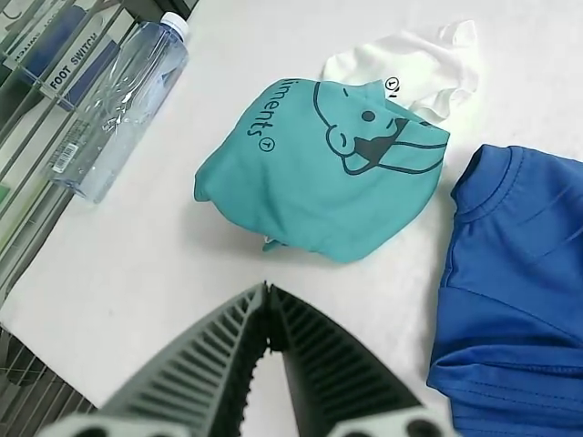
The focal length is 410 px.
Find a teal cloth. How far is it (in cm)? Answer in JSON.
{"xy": [324, 167], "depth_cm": 30.7}
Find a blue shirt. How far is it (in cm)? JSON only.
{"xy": [506, 359], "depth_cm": 24.5}
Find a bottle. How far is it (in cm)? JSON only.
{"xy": [92, 154], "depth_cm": 43.8}
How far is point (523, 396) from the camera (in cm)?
23.6
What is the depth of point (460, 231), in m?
0.281
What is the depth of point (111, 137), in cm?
45.6
